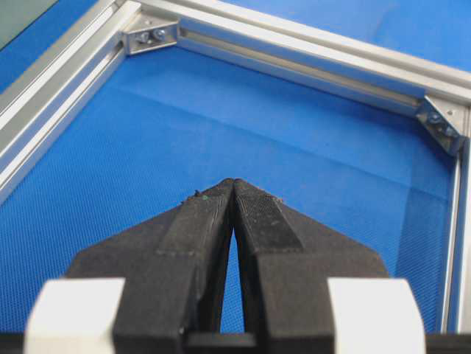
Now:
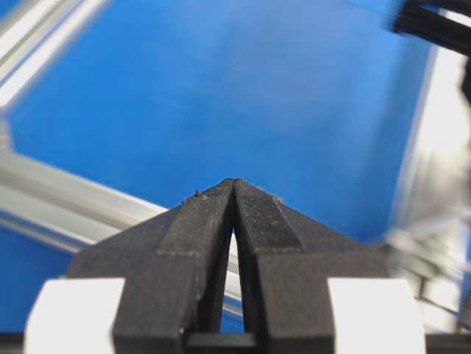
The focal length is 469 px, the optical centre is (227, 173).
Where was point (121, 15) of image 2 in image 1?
[59, 187]
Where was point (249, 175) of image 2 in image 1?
out of view
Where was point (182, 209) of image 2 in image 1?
on the gripper
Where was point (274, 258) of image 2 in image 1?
on the gripper
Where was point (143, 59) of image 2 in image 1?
hidden
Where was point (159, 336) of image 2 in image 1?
on the gripper
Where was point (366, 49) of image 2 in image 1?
[379, 240]
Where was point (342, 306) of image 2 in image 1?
on the gripper
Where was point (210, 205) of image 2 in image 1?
on the gripper
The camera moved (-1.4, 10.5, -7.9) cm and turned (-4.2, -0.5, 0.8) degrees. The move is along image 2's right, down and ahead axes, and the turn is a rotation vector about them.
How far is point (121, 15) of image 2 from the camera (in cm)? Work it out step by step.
Match in image 1: (59, 187)
Lens distortion: small
Without the rotation = (59, 187) rotated by (4.2, 0.5, -0.8) degrees = (64, 155)
Parallax in y = 155 - 15 = 140 px
Pixels from centre = 155 - 173 = -18 px
Depth = (focal length · move down - pixels from centre · move ahead) / parallax = (469 · 10.5 - (-18) · (-7.9)) / 140 = (4924.5 - 142.2) / 140 = 4782.3 / 140 = 34.2 cm
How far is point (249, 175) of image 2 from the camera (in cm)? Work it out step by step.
Match in image 1: out of view, so can't triangulate
Estimated depth ≈ 26.9 cm
